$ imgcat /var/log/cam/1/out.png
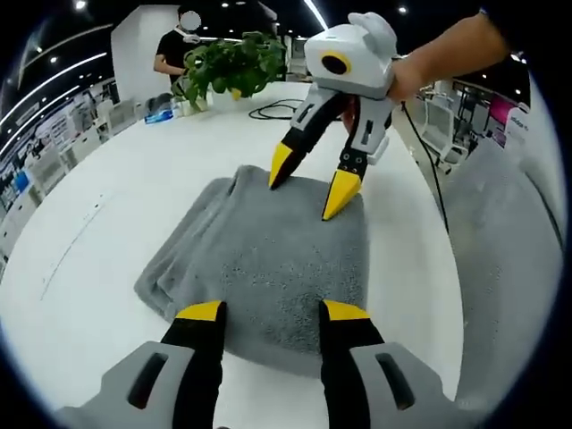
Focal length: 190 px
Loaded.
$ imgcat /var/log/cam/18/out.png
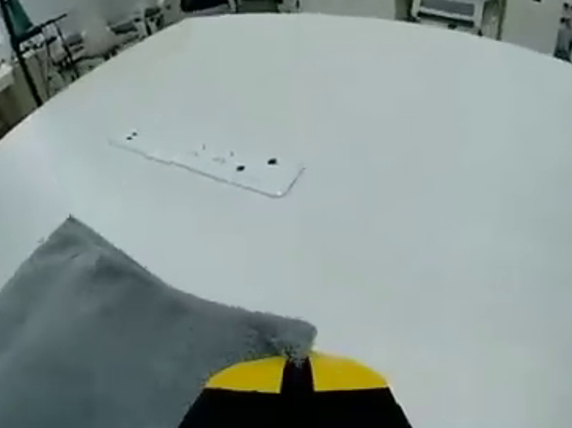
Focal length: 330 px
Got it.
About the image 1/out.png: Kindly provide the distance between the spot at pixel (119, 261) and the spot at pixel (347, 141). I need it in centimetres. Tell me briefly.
Roughly 29 centimeters.
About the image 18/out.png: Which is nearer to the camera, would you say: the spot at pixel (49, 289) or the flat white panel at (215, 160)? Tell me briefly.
Closer: the spot at pixel (49, 289)
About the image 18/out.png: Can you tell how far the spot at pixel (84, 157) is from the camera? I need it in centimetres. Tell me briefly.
The camera is 42 centimeters from the spot at pixel (84, 157).
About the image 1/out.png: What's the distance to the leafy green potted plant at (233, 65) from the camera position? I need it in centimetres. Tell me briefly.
Somewhere near 42 centimeters.
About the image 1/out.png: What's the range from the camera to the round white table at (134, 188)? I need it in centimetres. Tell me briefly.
Roughly 27 centimeters.
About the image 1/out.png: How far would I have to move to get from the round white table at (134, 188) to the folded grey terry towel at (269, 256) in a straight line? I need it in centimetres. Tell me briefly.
About 30 centimeters, straight-line.
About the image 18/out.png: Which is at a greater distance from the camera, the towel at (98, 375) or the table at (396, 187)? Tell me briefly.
The table lies farther out.
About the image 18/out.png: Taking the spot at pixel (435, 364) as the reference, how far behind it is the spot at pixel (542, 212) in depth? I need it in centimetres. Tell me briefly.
It's 6 centimeters deeper.
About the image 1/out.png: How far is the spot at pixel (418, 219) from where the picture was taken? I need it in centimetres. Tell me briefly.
22 centimeters.
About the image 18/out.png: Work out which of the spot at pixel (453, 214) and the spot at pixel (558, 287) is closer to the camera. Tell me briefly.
The nearer one is the spot at pixel (558, 287).
